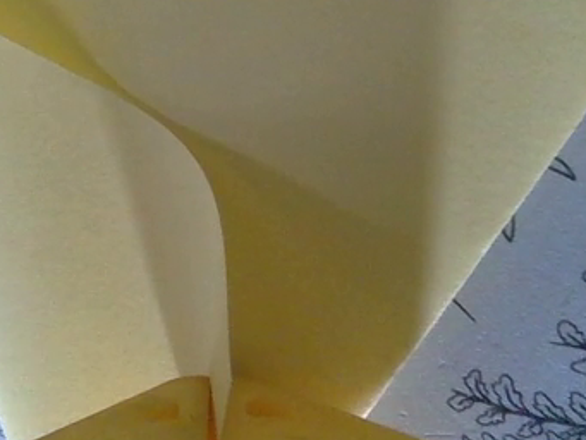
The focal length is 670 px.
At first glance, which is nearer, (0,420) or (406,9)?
(406,9)

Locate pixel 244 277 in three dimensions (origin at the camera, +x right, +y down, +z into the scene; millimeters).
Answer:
(-6, 7, 89)

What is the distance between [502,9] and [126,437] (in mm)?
61

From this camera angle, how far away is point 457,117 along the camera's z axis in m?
0.08

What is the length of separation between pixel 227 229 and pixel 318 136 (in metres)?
0.02

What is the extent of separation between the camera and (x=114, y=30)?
8.4cm

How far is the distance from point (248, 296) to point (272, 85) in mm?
28

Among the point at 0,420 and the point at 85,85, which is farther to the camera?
the point at 0,420

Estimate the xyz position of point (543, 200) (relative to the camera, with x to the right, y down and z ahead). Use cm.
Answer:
(2.7, -0.2, 7.7)

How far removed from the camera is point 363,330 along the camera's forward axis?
0.09 meters

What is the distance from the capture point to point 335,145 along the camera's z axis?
3.17 inches

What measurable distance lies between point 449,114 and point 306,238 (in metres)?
0.02

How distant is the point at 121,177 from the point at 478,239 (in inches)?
1.83

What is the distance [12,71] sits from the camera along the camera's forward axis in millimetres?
91

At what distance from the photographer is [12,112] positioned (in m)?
0.09

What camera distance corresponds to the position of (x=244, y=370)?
92 mm

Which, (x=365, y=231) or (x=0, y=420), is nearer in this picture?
(x=365, y=231)

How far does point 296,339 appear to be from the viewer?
0.09 meters

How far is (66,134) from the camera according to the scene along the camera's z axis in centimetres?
9.1

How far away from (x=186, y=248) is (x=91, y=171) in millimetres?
17

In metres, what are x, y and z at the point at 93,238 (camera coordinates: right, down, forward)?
(-0.029, 0.003, 0.095)
